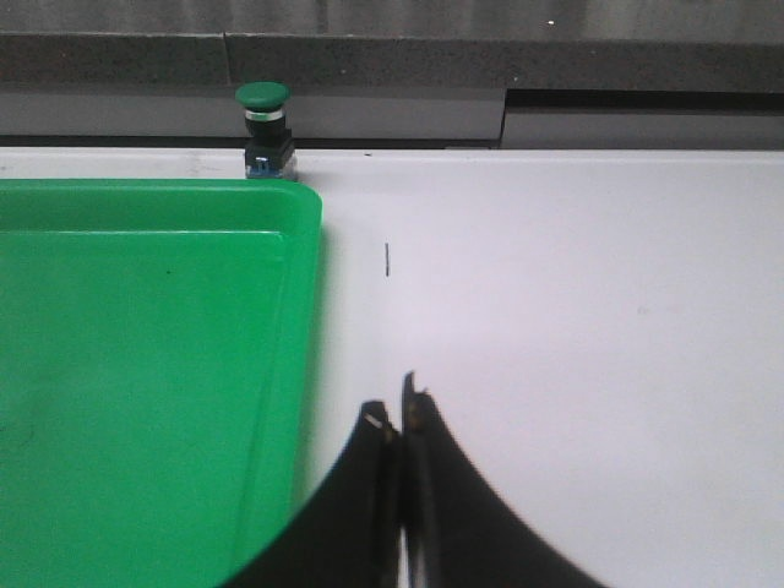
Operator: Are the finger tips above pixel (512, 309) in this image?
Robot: No.
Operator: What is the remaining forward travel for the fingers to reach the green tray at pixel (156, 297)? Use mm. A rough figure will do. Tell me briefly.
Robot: 229 millimeters along the approach axis.
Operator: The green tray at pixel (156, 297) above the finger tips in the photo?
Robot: Yes.
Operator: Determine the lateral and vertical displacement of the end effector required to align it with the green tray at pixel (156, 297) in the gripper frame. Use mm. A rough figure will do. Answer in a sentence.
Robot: Move 140 millimeters to the left and 63 millimeters down.
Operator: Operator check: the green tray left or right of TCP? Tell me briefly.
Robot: Should be left.
